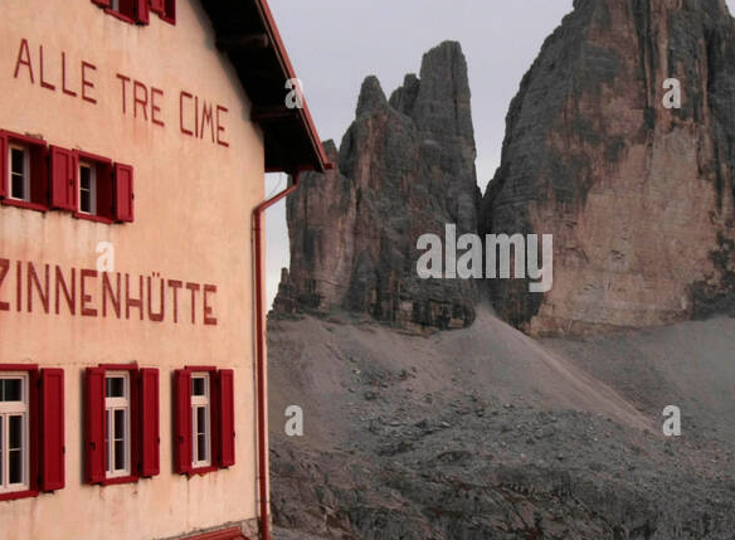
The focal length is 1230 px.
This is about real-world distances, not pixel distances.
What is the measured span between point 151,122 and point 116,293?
111 inches

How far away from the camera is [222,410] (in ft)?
67.8

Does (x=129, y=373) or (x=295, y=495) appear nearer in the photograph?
(x=129, y=373)

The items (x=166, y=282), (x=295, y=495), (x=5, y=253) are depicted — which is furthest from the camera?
(x=295, y=495)

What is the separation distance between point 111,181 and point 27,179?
1653 mm

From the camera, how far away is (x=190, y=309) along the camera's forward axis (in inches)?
793

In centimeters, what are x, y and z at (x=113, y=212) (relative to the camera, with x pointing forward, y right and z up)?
(1808, -360, 81)

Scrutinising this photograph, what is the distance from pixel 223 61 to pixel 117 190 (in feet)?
14.1

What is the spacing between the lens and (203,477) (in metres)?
20.3

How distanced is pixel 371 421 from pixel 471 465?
36.8ft

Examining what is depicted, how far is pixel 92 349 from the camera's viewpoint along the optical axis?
57.7 ft

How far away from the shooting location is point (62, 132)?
17.2m

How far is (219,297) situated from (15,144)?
5439mm

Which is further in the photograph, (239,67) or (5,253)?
(239,67)

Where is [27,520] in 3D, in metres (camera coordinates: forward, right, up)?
(15.99, -4.29, -3.19)

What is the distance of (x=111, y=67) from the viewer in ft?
60.6

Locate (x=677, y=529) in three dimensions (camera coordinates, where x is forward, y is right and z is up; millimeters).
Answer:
(64229, 16567, -13872)

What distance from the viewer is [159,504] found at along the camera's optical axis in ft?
62.2

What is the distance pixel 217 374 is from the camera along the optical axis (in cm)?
2065

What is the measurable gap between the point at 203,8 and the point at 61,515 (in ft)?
29.3

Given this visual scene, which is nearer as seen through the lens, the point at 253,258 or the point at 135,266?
the point at 135,266

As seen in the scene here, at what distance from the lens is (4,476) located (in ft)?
51.9

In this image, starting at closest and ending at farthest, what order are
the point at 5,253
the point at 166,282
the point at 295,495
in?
the point at 5,253 → the point at 166,282 → the point at 295,495
